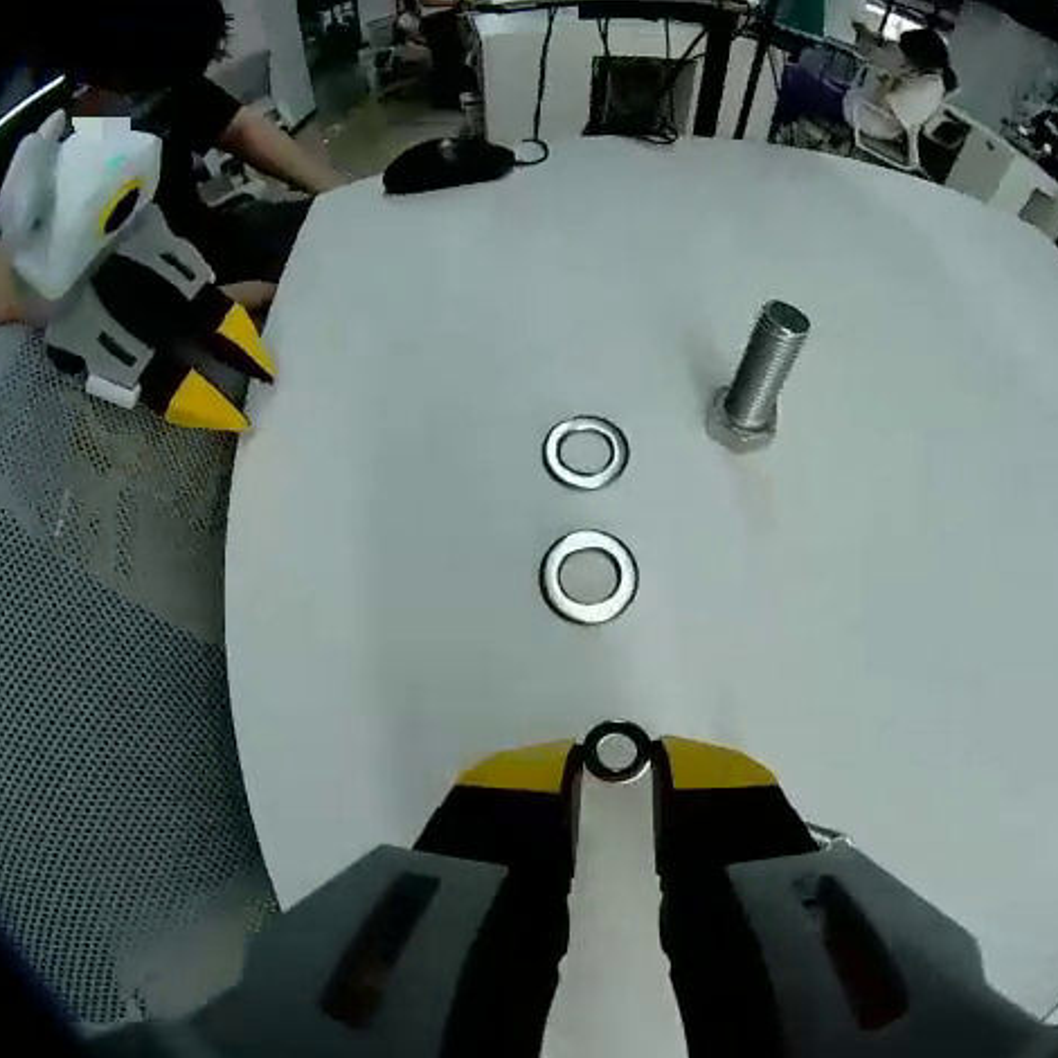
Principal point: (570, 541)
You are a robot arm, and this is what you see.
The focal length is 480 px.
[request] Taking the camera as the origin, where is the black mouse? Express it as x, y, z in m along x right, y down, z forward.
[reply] [-0.123, -0.299, 0.283]
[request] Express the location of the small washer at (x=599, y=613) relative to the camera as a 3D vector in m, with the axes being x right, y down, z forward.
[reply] [0.001, 0.029, 0.169]
